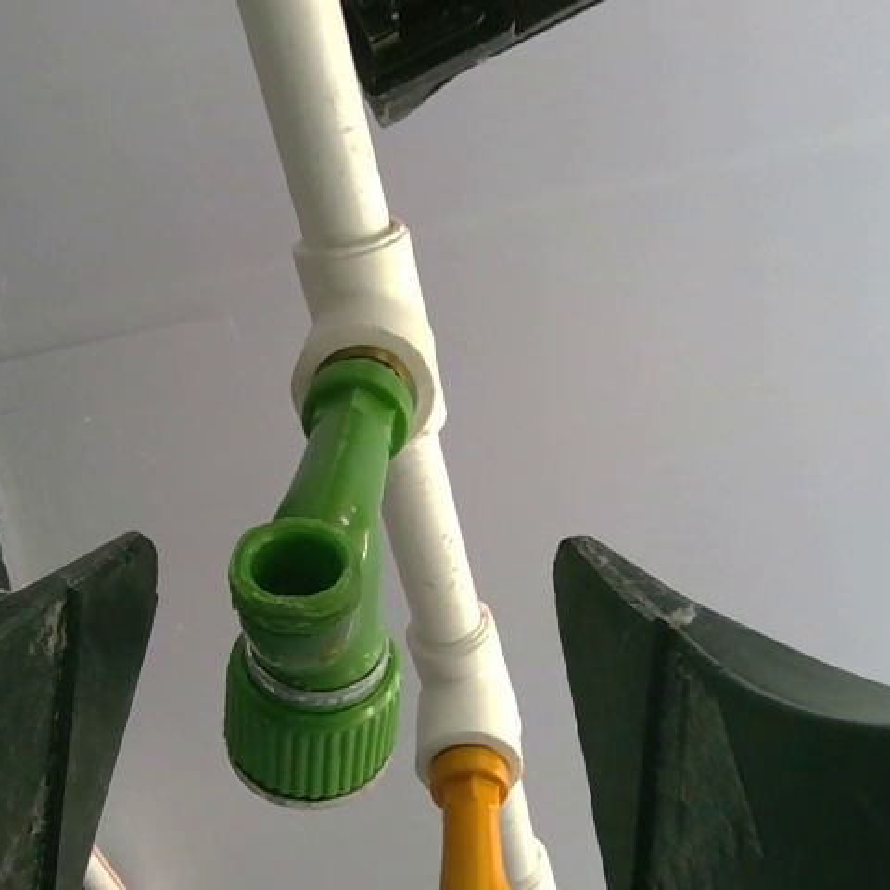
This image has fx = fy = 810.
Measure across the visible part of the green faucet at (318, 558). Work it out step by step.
Actual size ≈ 9.7 cm
Opposite edges: (307, 803), (327, 368)
Size in the image = √((327 − 307)² + (803 − 368)²) = 435 px
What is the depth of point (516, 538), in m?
0.672
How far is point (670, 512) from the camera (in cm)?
66.1
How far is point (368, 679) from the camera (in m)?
0.160
